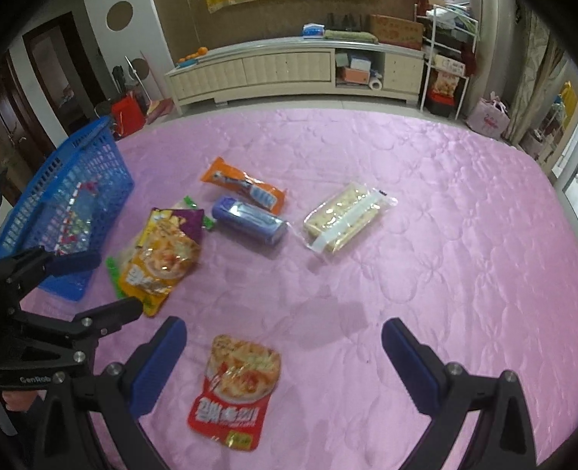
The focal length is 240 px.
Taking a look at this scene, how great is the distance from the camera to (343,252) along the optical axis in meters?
0.215

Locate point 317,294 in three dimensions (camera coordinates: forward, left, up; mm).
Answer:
(194, -24, -51)

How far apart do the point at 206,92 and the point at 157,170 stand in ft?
4.616

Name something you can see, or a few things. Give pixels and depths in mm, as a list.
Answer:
- pink quilt (435, 259): 200 mm
- smaller red pouch (237, 389): 146 mm

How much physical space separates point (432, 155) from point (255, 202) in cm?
27.1

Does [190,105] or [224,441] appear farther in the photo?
[190,105]

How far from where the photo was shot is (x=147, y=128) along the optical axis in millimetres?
1504

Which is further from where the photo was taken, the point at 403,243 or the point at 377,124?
the point at 377,124

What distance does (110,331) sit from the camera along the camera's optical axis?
0.342ft

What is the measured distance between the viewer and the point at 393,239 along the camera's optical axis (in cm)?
21.8

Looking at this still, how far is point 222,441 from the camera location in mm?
125

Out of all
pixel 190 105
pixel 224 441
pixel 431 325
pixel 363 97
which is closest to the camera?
pixel 224 441

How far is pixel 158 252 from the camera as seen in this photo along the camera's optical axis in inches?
8.25

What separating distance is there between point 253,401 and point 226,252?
142 millimetres

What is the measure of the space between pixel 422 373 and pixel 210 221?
24.0 cm

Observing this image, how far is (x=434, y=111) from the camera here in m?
1.198

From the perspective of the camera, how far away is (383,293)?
18.8 centimetres

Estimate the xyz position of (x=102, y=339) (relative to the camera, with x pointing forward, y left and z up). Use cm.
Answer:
(17.7, 20.8, -11.1)
